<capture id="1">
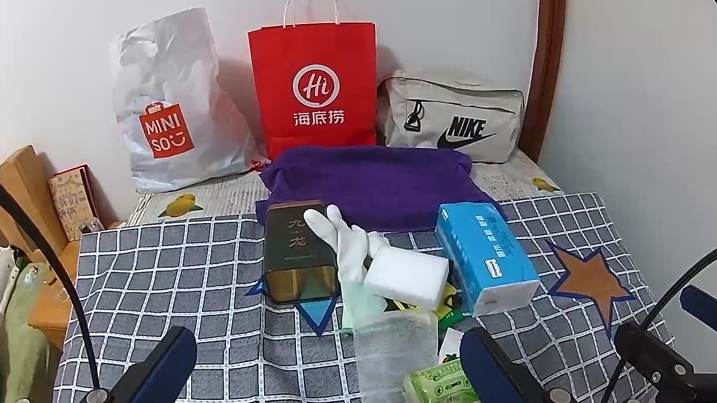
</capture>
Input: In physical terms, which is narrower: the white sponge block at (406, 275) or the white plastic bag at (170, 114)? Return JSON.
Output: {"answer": "white sponge block"}
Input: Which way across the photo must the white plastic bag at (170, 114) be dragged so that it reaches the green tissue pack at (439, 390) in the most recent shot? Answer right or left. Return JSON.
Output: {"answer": "right"}
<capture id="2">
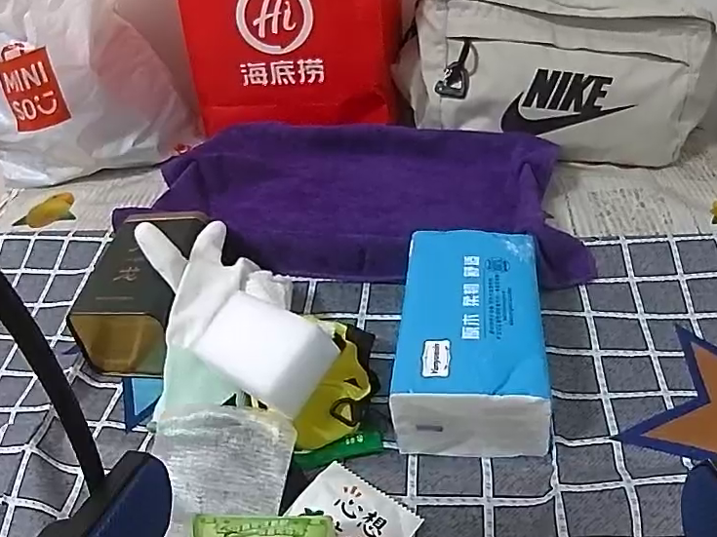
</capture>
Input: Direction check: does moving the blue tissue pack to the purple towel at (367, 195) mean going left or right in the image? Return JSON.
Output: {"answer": "left"}
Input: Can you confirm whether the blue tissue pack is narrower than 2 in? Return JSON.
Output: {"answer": false}
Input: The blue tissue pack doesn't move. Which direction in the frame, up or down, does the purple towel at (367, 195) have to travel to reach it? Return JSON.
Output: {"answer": "down"}
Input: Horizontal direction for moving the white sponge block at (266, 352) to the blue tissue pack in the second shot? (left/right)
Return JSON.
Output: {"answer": "right"}
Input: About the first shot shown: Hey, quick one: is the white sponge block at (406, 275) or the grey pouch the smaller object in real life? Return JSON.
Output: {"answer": "white sponge block"}
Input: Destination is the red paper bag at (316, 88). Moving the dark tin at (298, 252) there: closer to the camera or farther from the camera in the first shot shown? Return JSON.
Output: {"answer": "farther"}
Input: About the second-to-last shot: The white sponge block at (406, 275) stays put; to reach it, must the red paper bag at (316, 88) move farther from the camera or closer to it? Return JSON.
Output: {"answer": "closer"}
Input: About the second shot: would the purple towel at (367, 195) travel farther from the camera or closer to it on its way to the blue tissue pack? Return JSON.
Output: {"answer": "closer"}
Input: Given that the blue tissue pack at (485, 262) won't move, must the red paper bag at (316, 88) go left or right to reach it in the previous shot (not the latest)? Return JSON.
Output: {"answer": "right"}
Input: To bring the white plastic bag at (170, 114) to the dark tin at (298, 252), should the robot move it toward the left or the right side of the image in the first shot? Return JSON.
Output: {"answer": "right"}
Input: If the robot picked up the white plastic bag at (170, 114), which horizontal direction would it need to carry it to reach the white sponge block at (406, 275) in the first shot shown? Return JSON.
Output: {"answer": "right"}
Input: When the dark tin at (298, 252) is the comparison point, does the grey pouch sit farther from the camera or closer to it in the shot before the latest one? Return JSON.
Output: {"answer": "farther"}
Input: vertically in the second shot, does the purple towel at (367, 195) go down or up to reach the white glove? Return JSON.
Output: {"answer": "down"}
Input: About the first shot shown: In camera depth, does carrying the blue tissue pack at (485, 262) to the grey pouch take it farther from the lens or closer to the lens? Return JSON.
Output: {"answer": "farther"}
